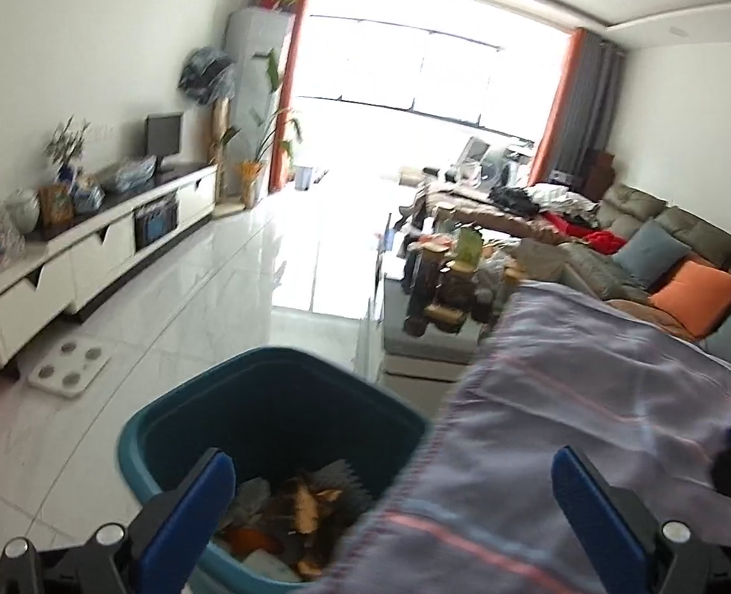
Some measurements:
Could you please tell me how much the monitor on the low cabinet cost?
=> Sorry, the photo can't show that.
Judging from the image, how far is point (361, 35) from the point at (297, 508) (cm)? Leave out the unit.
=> 503
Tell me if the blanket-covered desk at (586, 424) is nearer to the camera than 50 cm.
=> yes
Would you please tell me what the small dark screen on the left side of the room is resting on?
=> It is resting on the long, low cabinet with white drawers along the wall.
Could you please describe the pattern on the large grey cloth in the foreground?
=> It has reddish and pale bluish stripes running across it.
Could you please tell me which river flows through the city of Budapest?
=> The Danube flows through Budapest.
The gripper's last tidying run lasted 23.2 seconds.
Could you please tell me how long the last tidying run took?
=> The last tidying run took 23.2 seconds.
